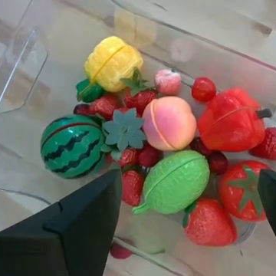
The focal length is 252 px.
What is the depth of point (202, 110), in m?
0.266
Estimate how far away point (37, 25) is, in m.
0.304
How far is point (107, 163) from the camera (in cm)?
25.8
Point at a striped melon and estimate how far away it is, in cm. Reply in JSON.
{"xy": [73, 146], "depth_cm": 22.2}
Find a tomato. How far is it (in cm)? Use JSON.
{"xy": [245, 189], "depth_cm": 21.2}
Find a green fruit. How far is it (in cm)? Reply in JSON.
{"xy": [176, 181], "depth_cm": 22.4}
